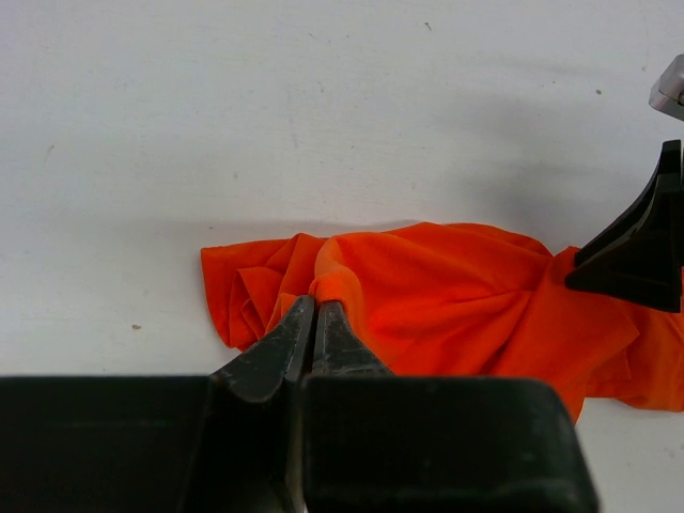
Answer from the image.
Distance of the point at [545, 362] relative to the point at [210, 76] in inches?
15.5 inches.
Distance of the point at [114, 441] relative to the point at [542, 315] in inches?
15.3 inches.
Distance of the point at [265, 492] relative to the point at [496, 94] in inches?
18.2 inches.
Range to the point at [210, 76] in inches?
15.2 inches.
